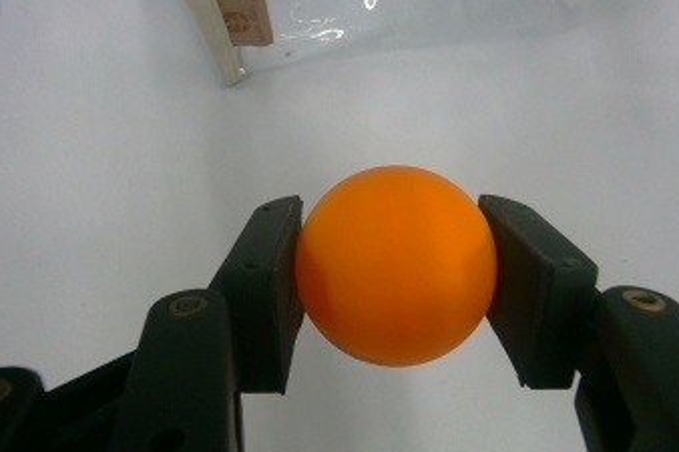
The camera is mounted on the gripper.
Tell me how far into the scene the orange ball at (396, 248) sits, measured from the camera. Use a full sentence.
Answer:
Seen from the camera, the orange ball at (396, 248) lies at a depth of 84 millimetres.
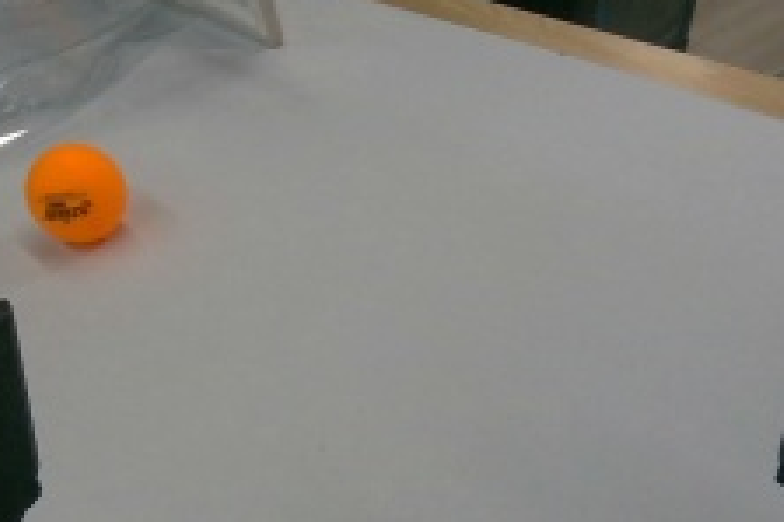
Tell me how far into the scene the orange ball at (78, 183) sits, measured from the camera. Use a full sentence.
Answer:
Seen from the camera, the orange ball at (78, 183) lies at a depth of 300 millimetres.
